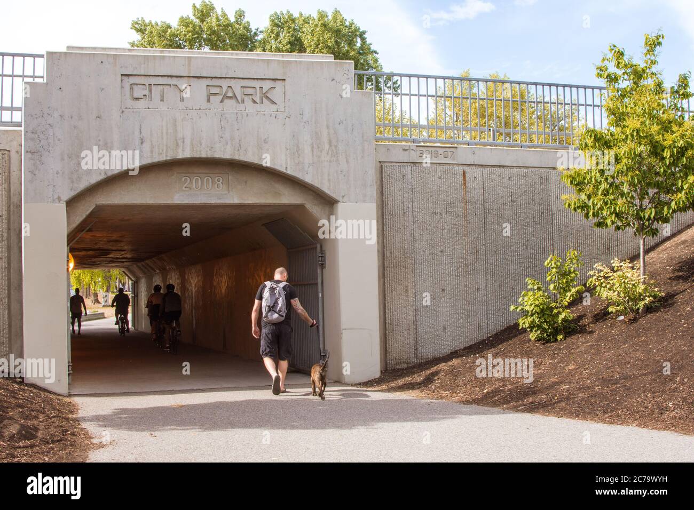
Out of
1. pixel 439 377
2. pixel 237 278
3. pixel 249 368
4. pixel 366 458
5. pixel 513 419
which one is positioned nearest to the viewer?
pixel 366 458

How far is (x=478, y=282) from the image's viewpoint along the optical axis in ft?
42.3

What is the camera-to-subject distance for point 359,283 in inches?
469

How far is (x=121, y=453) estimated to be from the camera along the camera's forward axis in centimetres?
663

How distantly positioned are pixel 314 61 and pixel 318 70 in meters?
0.16

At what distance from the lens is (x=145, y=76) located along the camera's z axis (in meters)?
11.3

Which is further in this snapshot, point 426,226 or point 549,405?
point 426,226

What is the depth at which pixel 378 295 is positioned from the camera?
1228cm

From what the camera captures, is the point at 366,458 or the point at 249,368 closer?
the point at 366,458

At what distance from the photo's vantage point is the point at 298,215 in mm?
12562

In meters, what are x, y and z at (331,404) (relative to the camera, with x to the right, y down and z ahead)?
(-0.21, 1.95, 9.53)

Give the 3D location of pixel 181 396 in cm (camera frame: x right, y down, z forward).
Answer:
(-244, 208, 1080)

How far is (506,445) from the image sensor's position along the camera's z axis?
21.9ft

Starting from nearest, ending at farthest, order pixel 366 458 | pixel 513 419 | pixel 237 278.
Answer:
1. pixel 366 458
2. pixel 513 419
3. pixel 237 278

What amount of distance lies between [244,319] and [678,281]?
32.8 ft

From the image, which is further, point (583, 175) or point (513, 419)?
point (583, 175)

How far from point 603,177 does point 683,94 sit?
1892 mm

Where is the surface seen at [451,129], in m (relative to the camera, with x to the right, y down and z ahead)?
(1.91, -2.31, 13.42)

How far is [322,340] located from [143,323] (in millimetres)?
21661

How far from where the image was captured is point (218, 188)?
11.6 metres

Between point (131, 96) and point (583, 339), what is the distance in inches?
304

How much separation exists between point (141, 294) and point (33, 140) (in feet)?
80.3

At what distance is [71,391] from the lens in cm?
1114
